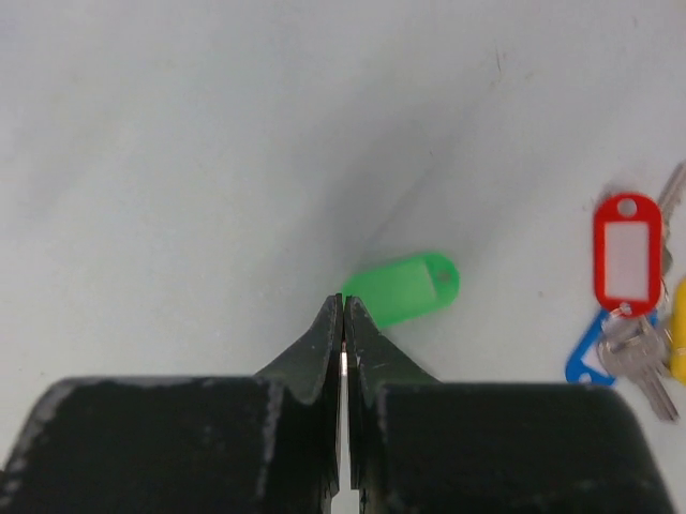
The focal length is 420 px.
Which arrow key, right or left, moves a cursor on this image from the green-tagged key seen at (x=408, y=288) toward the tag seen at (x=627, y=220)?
Right.

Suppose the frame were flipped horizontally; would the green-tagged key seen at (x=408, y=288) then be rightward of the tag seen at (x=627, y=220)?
Yes.

